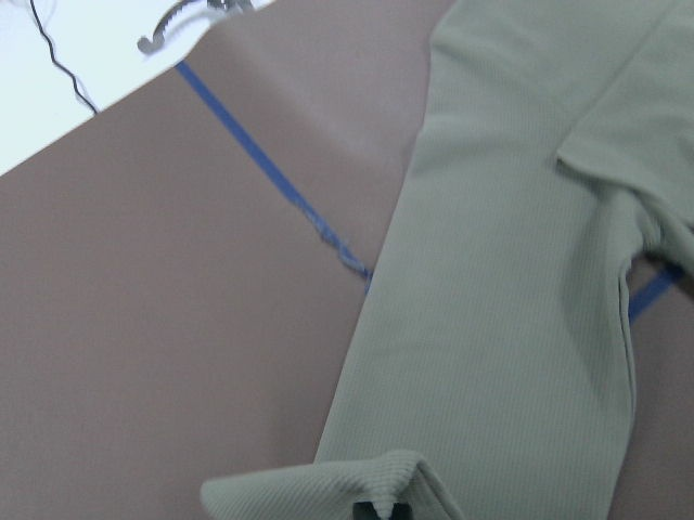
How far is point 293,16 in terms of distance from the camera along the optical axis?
0.43 m

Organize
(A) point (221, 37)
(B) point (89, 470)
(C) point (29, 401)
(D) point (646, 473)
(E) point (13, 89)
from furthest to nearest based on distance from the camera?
(E) point (13, 89) > (A) point (221, 37) > (C) point (29, 401) > (B) point (89, 470) > (D) point (646, 473)

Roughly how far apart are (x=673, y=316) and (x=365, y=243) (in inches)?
7.03

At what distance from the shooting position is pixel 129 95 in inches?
16.46

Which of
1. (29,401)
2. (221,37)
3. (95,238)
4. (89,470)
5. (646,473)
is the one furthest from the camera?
(221,37)

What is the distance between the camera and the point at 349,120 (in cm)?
37.1

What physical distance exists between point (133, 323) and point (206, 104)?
7.22 inches

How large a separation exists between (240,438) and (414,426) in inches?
3.84

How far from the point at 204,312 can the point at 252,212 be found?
76 mm

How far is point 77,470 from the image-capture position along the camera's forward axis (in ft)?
0.95

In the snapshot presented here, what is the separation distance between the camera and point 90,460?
0.29 meters

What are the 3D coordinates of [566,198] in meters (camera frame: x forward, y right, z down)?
(0.315, 0.137, -0.040)

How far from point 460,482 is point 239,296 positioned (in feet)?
0.55

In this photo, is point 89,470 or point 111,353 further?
point 111,353

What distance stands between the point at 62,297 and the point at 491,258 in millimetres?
284

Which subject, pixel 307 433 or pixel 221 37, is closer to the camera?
pixel 307 433

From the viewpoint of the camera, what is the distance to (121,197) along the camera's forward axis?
37.2 cm

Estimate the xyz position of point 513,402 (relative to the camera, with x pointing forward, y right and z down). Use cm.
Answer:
(26.6, 8.7, 7.4)

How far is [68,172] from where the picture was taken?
0.39 m

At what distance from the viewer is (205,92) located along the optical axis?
0.41 m

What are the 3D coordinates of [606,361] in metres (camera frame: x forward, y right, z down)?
(0.269, 0.138, 0.053)

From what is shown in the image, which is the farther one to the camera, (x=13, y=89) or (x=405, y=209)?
(x=13, y=89)

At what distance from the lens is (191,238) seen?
346mm
